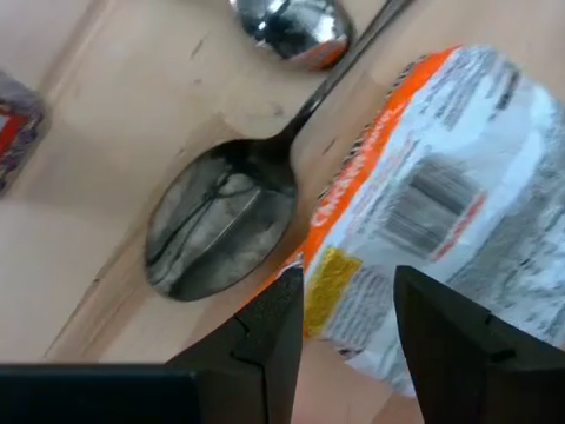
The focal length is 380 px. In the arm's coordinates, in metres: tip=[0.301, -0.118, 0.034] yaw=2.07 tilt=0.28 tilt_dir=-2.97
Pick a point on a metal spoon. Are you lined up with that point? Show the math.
Metal spoon: pixel (300, 28)
Spot straight below the gripper: (343, 271)
Gap right in the image ≈ -0.012 m
Gap up in the image ≈ 0.085 m
Image right, in the arm's axes = (cos(yaw), sin(yaw)) = (cos(2.07), sin(2.07)) = (-0.479, 0.878)
Image up, in the arm's axes = (-sin(yaw), cos(yaw)) = (-0.878, -0.479)
Move = gap right × image right + gap up × image up = -0.012 × (-0.479, 0.878) + 0.085 × (-0.878, -0.479) = (-0.069, -0.051) m
New position = tip + move = (0.301, -0.118) + (-0.069, -0.051) = (0.232, -0.169) m
Length of the move = √((-0.069)² + (-0.051)²) = 0.086 m
Lined up (within 0.02 m)? 0.086 ≥ 0.02, so no
